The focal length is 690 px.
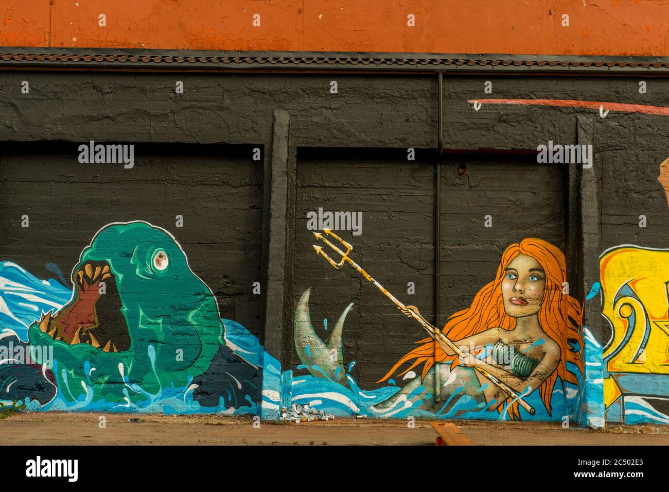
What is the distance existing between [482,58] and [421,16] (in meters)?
1.31

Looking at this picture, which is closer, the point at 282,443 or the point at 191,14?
the point at 282,443

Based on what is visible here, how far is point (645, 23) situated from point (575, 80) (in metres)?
1.74

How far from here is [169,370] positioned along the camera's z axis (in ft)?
31.7

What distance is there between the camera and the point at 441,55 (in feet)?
32.2

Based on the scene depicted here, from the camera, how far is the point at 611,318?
946 cm

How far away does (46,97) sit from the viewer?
9891 millimetres

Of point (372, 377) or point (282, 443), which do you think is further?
point (372, 377)

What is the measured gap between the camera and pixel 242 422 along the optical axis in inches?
361

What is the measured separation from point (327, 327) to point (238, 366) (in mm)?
1367

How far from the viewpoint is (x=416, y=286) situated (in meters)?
9.81

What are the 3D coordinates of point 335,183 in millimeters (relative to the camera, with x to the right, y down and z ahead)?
(11, -905, 9977)

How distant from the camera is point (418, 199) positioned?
996 cm

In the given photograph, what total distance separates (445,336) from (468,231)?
154cm

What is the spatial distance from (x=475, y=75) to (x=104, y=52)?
5341mm

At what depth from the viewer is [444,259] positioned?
32.4 feet

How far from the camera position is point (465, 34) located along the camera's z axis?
1050 centimetres

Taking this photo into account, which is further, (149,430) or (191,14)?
(191,14)

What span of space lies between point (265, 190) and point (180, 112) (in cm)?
167

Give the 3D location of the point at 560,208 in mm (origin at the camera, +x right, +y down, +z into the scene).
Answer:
(3270, -543, 9922)

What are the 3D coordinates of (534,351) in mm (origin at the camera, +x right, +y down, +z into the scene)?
(2807, 1474, 9633)
